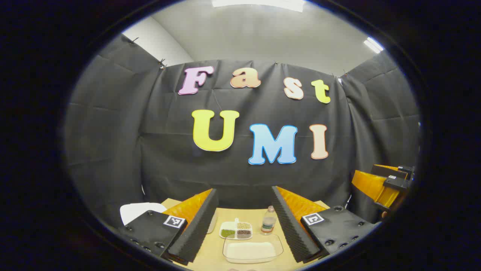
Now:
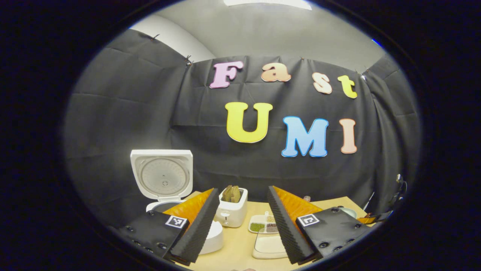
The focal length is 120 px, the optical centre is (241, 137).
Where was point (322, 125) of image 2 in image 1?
[291, 131]
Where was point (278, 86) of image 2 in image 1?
[247, 92]
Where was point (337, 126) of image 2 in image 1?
[307, 132]
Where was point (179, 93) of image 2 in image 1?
[150, 99]
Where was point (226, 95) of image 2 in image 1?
[193, 102]
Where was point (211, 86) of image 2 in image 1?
[179, 92]
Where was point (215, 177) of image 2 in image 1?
[184, 185]
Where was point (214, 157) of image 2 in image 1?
[183, 166]
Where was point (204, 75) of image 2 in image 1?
[175, 81]
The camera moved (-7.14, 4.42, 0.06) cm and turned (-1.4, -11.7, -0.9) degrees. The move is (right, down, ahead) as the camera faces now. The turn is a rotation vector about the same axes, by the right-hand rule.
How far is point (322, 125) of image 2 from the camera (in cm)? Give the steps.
Same point in image 1: (291, 131)
Lens distortion: too large to triangulate
Depth ~ 72.5 cm
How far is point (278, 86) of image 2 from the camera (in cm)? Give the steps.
Same point in image 1: (247, 92)
Lens distortion: too large to triangulate
Depth ~ 86.1 cm
